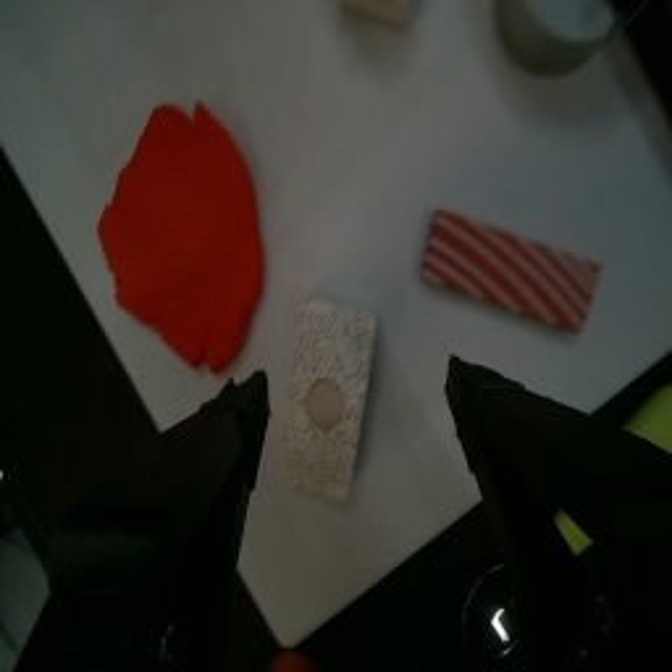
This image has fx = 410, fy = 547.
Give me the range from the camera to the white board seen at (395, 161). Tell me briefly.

Maybe 20.0 cm.

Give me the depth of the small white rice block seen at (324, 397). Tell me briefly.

Estimated at 19.8 cm.

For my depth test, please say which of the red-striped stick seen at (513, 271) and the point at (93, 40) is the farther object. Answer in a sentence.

It would be the point at (93, 40).

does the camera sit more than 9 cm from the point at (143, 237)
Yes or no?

yes

